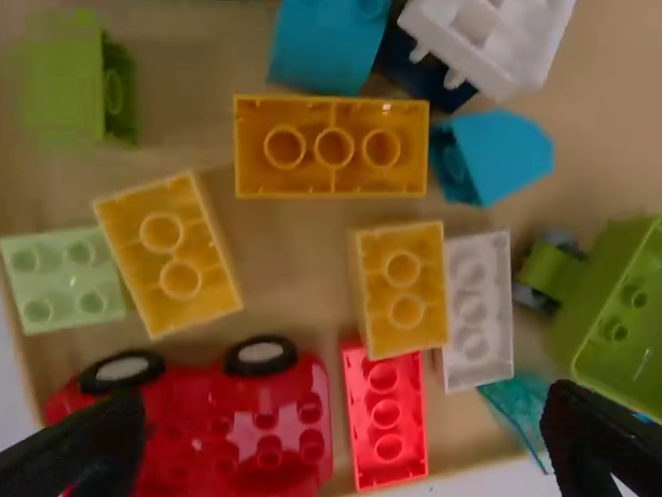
Prompt: Which is the more faraway one, the surface at (611,190) or the surface at (593,253)?
Response: The farther one is the surface at (611,190).

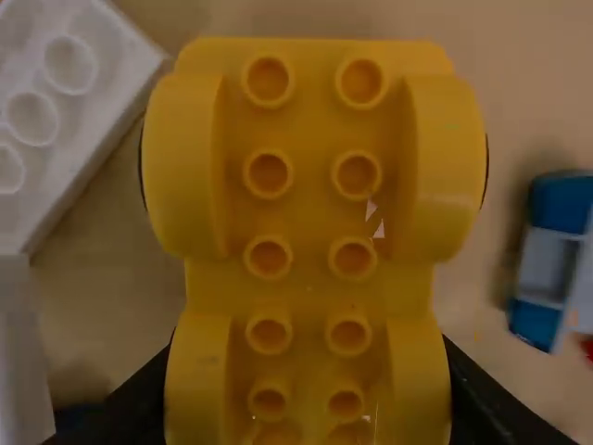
Prompt: Which is the more faraway one, the surface at (136,49) or the surface at (211,387)?
Response: The farther one is the surface at (136,49).

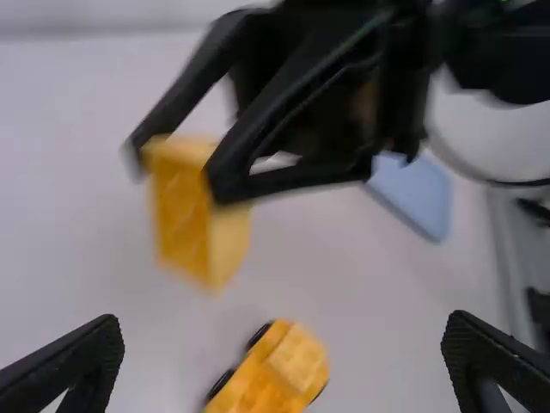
Prompt: Which is the more faraway one, the surface at (377,180) or the surface at (296,197)?
Response: The farther one is the surface at (377,180).

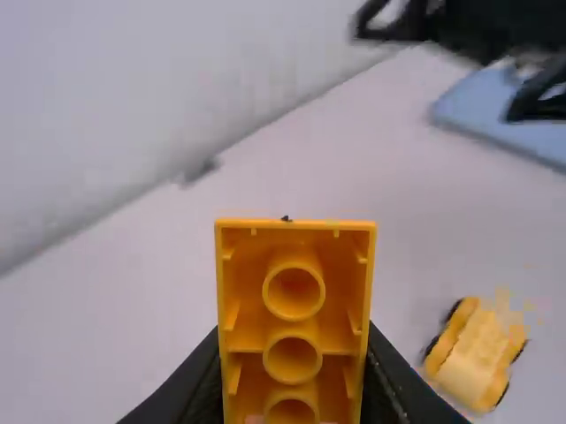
Prompt: Which is the more faraway one, the surface at (330,43) or the surface at (515,237)?
Response: The farther one is the surface at (330,43).

